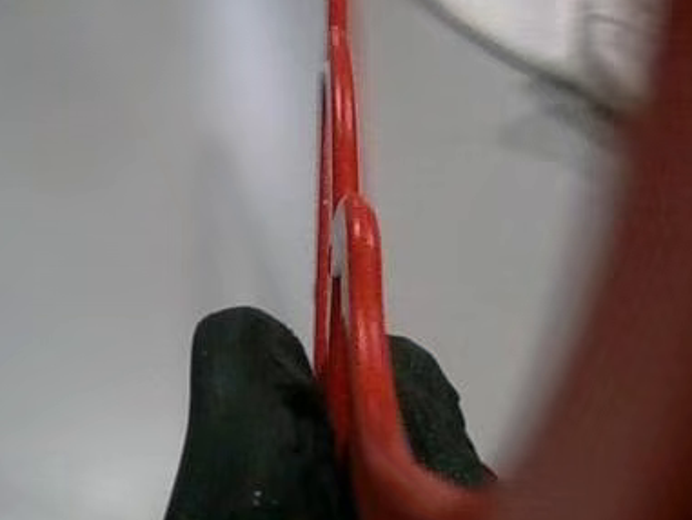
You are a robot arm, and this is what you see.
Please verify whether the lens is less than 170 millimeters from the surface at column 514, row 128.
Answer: No
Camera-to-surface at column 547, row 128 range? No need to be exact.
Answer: It's 308 millimeters away.
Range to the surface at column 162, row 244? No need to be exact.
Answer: It's 264 millimeters away.
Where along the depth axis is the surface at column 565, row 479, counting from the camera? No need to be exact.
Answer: Close to 66 millimeters.
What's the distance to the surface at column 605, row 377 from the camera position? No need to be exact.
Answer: It's about 66 millimeters away.
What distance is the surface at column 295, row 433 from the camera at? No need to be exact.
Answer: 74 millimeters.
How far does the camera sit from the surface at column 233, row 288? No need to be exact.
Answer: About 238 millimeters from the camera.
